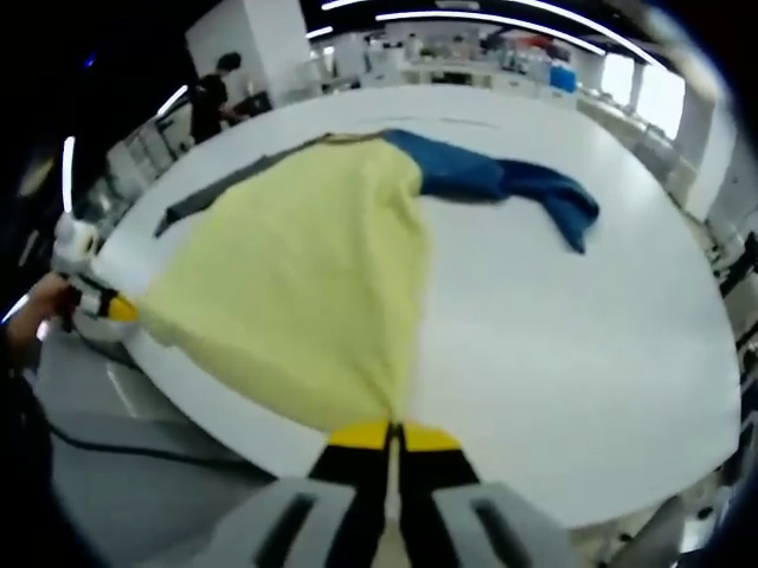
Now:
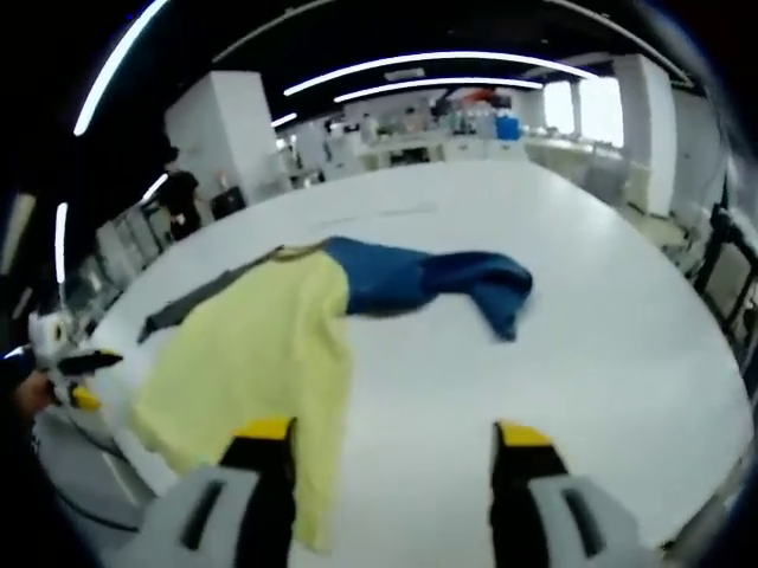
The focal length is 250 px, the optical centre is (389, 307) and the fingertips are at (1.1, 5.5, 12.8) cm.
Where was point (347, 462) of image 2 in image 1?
[424, 343]
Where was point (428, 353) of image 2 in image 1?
[508, 244]
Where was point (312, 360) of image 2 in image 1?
[383, 231]
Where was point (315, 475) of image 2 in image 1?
[391, 356]
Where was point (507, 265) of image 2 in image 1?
[577, 188]
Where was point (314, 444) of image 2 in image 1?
[389, 320]
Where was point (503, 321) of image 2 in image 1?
[575, 234]
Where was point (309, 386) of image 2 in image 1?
[383, 256]
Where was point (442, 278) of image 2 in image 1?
[517, 182]
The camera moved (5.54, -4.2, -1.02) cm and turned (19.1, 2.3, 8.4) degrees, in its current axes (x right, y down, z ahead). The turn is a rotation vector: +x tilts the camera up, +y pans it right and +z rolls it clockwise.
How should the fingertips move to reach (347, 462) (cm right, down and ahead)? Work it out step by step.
Match in image 1: (424, 343)
Lens distortion: too large to triangulate
Depth ≈ 15.3 cm
Right of the camera ≈ -3.0 cm
Down from the camera ≈ 11.1 cm
Offset = (right, down, depth) - fingertips = (-3.0, 11.1, 15.3) - (1.1, 5.5, 12.8) = (-4.1, 5.6, 2.5) cm
Between the fingers? no
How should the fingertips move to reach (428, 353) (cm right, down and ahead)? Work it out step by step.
Match in image 1: (508, 244)
Lens distortion: too large to triangulate
Depth ≈ 21.6 cm
Right of the camera = (x - centre x) · depth / focal length = (428 - 389) · 21.6 / 250 = 3.4 cm
Down from the camera = (y - centre y) · depth / focal length = (353 - 307) · 21.6 / 250 = 4.0 cm
Offset = (right, down, depth) - fingertips = (3.4, 4.0, 21.6) - (1.1, 5.5, 12.8) = (2.3, -1.5, 8.8) cm
Between the fingers? no
